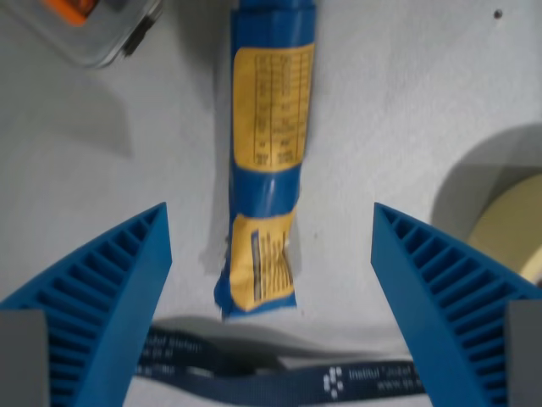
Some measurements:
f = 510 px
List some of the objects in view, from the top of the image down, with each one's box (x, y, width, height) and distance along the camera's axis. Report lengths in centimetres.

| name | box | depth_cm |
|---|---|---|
| blue and yellow packet | [214, 0, 102, 316] | 19.2 |
| clear plastic case | [0, 0, 162, 68] | 20.1 |
| cream round object | [468, 175, 74, 109] | 23.4 |
| dark blue lanyard | [136, 328, 289, 79] | 27.2 |

